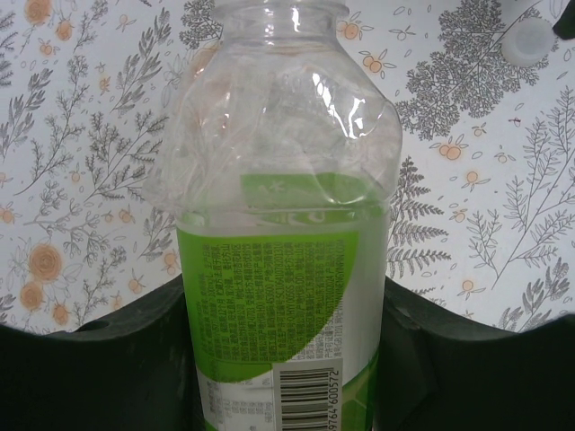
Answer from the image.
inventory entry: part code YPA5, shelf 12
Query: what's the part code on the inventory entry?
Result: YPA5
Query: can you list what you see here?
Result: a clear bottle with a green and white label, dark gripper fingers, a whitish round cap-like thing and a white surface with a plant print.
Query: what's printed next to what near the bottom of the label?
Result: the barcode is next to some small text
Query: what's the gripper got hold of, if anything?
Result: a clear plastic bottle
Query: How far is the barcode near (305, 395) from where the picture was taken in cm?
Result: The photo places the barcode near (305, 395) at a depth of 8.6 centimeters.
